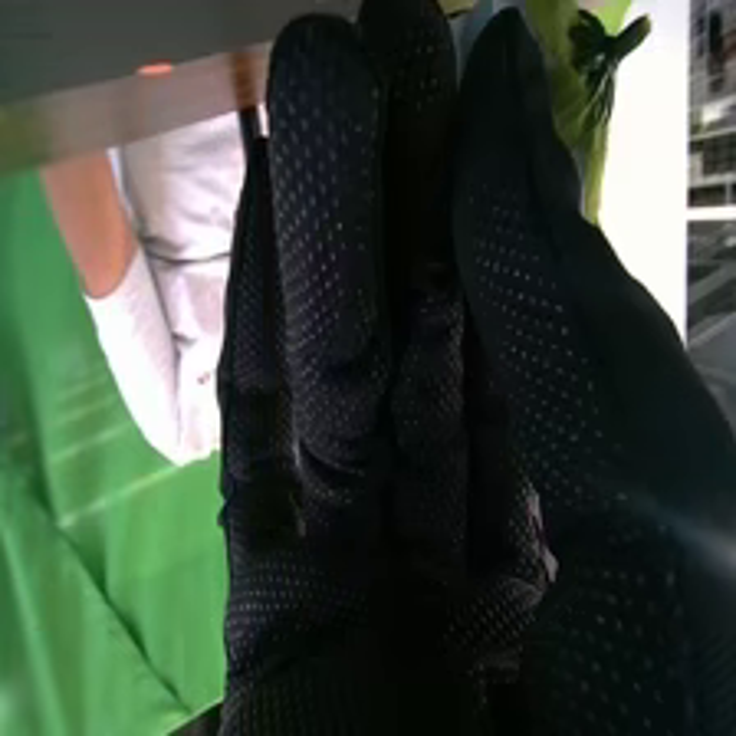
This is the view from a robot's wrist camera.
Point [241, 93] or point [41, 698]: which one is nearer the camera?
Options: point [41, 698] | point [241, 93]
point [241, 93]
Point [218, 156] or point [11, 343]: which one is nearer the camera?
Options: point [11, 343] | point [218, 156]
point [218, 156]
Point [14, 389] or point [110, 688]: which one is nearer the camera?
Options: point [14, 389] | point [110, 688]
point [14, 389]
